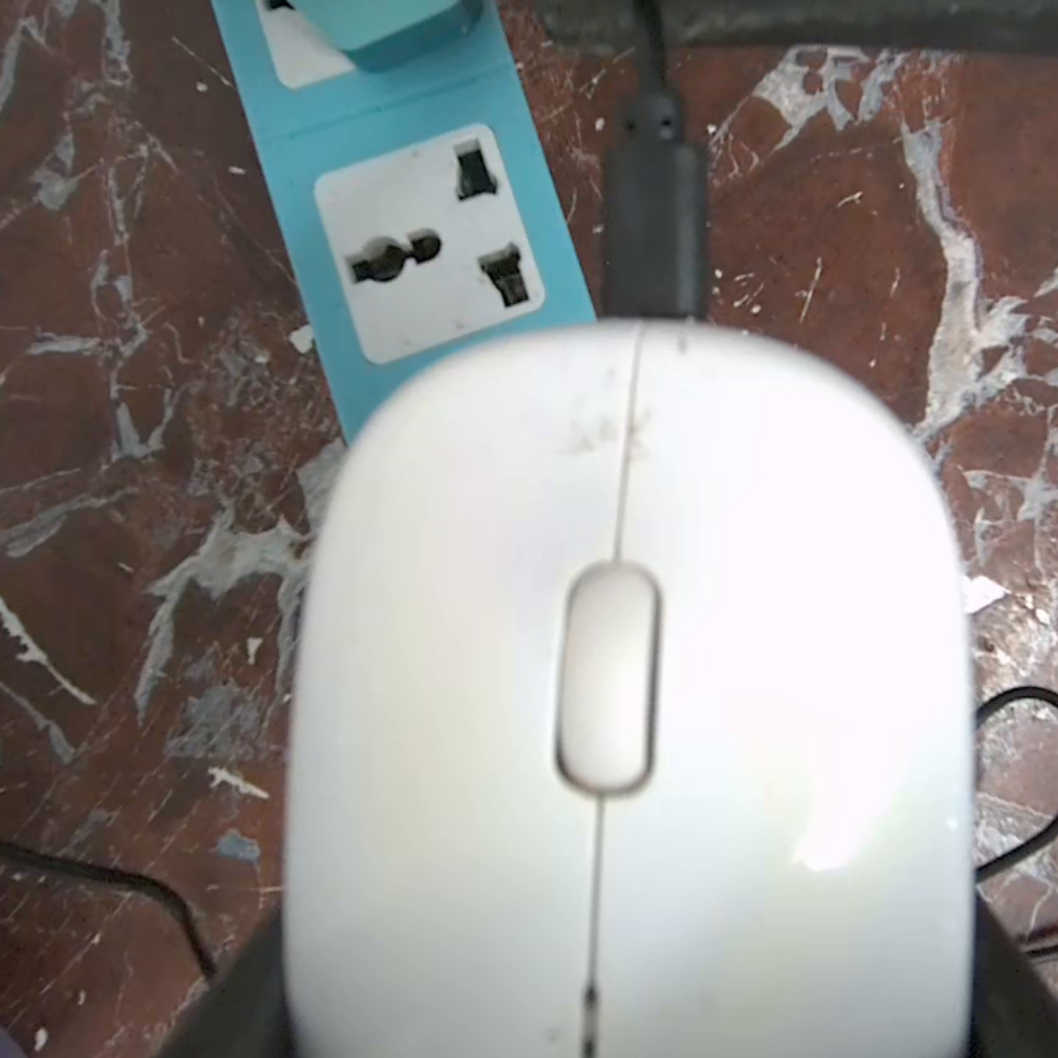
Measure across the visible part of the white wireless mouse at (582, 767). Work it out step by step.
Physical span ≈ 5.5 cm
Edge pixels: (289, 767), (972, 767)
Span in pixels = 972 - 289 = 683 px
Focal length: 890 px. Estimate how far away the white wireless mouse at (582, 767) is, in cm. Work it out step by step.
Depth = focal length * physical span / span in pixels = 890 * 5.5 / 683 = 7.2 cm
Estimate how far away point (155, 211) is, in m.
0.188
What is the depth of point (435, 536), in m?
0.071
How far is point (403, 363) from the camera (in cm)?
15.9
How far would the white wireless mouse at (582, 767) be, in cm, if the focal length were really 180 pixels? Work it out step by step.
Depth = focal length * physical span / span in pixels = 180 * 5.5 / 683 = 1.4 cm
